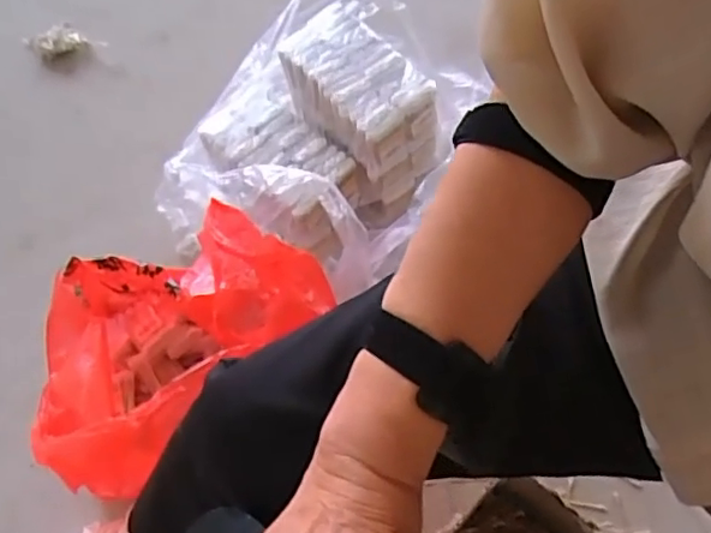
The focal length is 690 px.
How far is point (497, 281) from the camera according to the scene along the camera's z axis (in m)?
0.319

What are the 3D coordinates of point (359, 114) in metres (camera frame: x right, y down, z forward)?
(0.005, -0.186, 0.842)

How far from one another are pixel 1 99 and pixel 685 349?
1209mm

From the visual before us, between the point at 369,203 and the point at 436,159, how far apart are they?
0.112m

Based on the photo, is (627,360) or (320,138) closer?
(627,360)

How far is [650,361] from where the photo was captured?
0.351 meters

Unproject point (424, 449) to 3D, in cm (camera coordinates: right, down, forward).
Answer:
(3.2, 8.4, 31.8)

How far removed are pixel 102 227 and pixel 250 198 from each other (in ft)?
1.141

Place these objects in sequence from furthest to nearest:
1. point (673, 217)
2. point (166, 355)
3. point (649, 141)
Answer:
point (166, 355), point (673, 217), point (649, 141)

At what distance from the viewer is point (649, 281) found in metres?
0.357

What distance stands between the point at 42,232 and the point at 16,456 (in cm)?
35.3

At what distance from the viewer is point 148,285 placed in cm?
83.5

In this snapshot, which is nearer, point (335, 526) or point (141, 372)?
point (335, 526)

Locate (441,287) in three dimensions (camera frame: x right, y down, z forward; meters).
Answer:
(0.040, 0.010, 0.319)

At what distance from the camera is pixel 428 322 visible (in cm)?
31.8

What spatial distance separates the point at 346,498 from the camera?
0.309 meters

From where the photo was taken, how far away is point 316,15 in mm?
910

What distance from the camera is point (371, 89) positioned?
33.52 inches

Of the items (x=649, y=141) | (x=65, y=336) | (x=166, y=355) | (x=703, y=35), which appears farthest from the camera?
(x=166, y=355)

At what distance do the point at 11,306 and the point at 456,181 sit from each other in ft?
2.856

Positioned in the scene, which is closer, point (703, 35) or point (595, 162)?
point (703, 35)

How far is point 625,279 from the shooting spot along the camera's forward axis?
1.202ft

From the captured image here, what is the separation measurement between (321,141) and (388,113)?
119 mm
